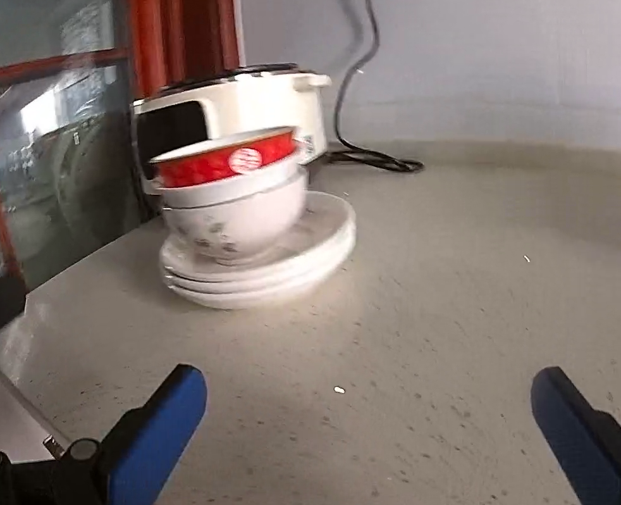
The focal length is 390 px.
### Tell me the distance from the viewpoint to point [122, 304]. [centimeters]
About 31.0 centimeters

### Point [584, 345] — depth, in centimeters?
About 17.7 centimeters

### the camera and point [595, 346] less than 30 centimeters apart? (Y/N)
Y

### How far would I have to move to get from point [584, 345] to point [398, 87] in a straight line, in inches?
About 19.0 inches

